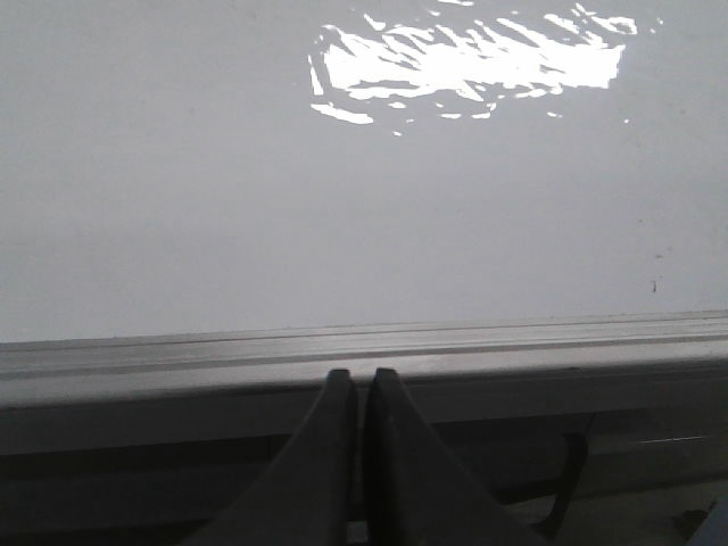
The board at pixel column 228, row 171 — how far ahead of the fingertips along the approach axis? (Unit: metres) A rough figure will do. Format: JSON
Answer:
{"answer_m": 0.10}
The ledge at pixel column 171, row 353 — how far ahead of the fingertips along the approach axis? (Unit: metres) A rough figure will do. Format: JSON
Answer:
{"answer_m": 0.06}
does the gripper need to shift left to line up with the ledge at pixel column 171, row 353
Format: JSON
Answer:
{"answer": true}
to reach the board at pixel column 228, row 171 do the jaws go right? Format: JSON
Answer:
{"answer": false}
